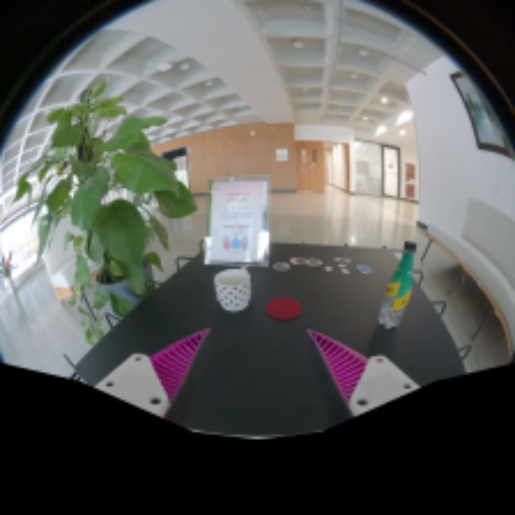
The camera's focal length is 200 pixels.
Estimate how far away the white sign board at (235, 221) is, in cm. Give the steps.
Real size: about 21.7 cm
Edges: (210, 221), (267, 221)
Size in pixels = 267 - 210 = 57 px
Distance = focal length * real size / size in pixels = 200 * 21.7 / 57 = 76.1 cm
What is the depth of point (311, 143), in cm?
623.1
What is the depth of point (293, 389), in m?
0.277
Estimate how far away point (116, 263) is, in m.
0.582
